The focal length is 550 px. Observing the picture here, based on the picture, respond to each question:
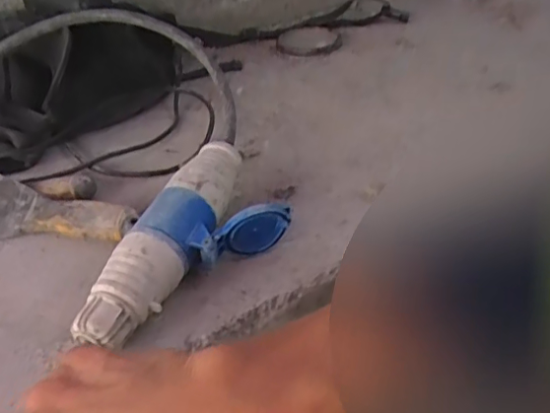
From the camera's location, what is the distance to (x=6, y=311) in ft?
1.278

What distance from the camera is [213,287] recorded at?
1.273ft

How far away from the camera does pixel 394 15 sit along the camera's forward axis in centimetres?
79.7

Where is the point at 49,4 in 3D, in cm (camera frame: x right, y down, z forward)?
(-24.5, -21.9, 59.1)

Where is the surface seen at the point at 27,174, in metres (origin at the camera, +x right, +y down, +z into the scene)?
(-0.247, -0.031, 0.543)

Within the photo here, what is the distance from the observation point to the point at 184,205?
39.0 centimetres

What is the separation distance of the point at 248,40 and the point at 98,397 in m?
0.649

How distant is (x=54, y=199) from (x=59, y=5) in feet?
0.782

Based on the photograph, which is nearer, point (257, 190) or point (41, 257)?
point (41, 257)

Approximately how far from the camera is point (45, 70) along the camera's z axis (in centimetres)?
57.8

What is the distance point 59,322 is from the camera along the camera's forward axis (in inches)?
14.76

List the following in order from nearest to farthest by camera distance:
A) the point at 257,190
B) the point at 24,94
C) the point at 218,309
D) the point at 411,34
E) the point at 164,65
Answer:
1. the point at 218,309
2. the point at 257,190
3. the point at 24,94
4. the point at 164,65
5. the point at 411,34

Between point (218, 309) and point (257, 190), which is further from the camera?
point (257, 190)

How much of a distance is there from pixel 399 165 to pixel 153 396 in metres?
0.347

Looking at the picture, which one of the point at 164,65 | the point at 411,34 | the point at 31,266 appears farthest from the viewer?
the point at 411,34

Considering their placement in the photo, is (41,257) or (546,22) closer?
(41,257)

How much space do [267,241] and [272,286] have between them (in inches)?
1.53

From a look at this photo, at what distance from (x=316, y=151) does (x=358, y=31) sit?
1.066 ft

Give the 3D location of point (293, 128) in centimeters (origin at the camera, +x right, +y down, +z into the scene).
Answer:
(1.9, -8.1, 57.6)

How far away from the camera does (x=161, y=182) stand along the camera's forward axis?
0.513m

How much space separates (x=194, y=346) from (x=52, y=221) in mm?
177

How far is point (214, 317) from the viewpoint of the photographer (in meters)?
0.368

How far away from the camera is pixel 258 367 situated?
24.6 centimetres
